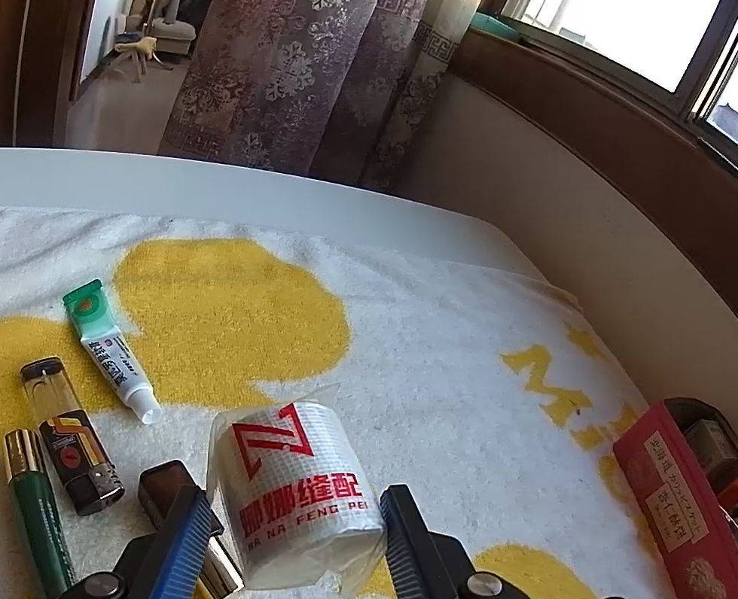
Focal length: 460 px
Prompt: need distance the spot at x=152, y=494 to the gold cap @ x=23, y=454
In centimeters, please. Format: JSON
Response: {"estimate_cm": 5.6}

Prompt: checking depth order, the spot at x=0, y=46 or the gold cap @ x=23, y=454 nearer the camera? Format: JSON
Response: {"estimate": "gold cap @ x=23, y=454"}

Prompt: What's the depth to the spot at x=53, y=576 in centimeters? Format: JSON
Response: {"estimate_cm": 10.5}

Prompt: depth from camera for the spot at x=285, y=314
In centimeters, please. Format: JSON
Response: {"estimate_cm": 29.5}

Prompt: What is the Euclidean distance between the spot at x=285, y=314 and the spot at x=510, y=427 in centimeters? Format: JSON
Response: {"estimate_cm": 16.9}

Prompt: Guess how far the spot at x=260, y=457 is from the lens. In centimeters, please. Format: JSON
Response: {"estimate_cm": 10.1}

